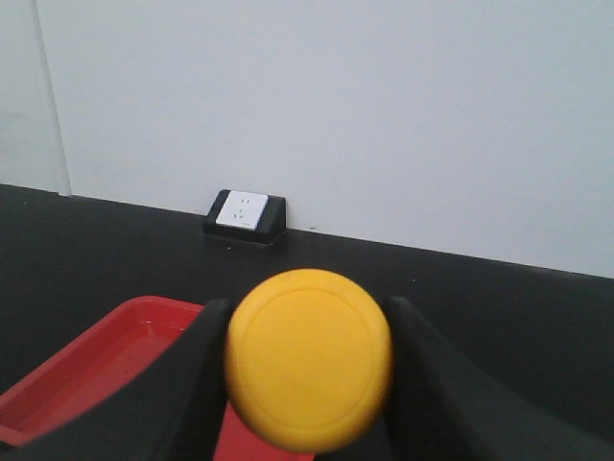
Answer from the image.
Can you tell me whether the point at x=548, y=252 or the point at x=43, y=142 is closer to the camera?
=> The point at x=548, y=252
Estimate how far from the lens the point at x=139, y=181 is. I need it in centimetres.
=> About 109.2cm
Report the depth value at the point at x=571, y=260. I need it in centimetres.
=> About 83.0cm
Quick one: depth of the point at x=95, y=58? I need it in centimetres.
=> About 100.7cm
